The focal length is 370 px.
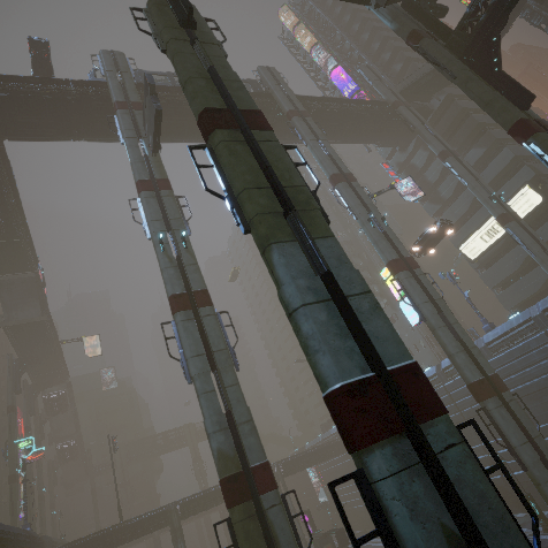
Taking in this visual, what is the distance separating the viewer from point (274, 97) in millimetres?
36553

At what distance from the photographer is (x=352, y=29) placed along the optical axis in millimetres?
59518

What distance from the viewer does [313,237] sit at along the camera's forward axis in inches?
366

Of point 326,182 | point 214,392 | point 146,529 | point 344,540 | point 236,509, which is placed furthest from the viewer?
point 326,182

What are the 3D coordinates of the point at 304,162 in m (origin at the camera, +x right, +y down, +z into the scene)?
(0.92, -3.49, 11.70)

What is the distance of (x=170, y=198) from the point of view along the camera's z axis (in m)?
23.2

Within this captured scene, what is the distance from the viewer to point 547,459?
2051 cm

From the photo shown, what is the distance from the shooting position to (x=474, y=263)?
4742 cm

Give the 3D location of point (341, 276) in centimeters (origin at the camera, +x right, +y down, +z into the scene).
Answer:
(153, 7, 870)

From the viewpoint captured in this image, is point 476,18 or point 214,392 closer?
point 214,392

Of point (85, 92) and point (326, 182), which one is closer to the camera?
point (85, 92)

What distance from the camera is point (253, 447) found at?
52.1ft

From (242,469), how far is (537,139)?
19732mm

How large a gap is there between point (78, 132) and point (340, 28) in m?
49.4

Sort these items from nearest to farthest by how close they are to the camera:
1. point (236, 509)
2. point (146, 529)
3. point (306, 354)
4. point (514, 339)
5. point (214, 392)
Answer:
point (306, 354) → point (236, 509) → point (214, 392) → point (514, 339) → point (146, 529)

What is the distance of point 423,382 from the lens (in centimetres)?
759

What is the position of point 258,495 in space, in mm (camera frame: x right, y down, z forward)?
(-671, 8941, 14794)

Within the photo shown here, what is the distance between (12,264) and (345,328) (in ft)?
153

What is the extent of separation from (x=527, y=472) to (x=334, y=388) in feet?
64.1

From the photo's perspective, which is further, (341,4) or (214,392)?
(341,4)

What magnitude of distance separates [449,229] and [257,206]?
93.1ft

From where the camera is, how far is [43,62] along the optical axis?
103 ft

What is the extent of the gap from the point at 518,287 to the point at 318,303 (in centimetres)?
4404
